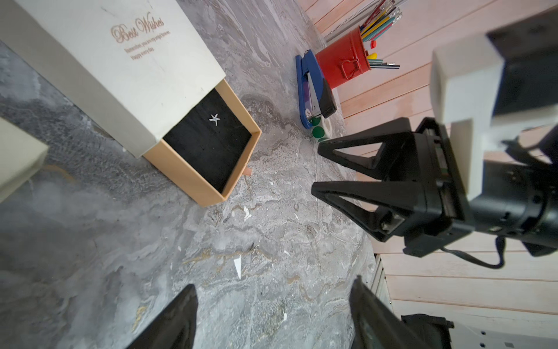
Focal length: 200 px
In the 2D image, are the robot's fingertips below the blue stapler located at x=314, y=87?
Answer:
Yes.
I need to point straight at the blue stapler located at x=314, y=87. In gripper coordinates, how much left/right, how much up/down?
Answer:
It's 7.7 centimeters to the right and 6.4 centimeters up.
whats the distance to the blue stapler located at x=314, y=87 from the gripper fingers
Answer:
35.4 centimeters, roughly.
